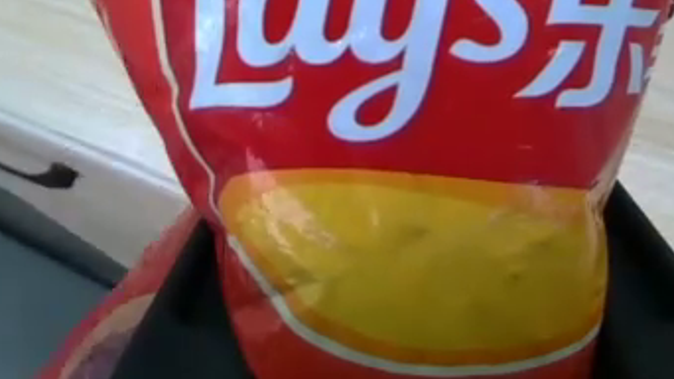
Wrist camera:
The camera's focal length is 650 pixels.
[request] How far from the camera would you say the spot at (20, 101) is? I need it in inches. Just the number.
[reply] 13.4
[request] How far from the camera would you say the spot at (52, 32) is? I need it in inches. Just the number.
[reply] 14.0
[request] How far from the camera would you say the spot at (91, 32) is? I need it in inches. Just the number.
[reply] 13.8
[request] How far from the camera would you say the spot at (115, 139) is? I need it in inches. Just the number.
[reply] 12.7
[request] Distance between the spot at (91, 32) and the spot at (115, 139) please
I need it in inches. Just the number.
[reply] 2.7
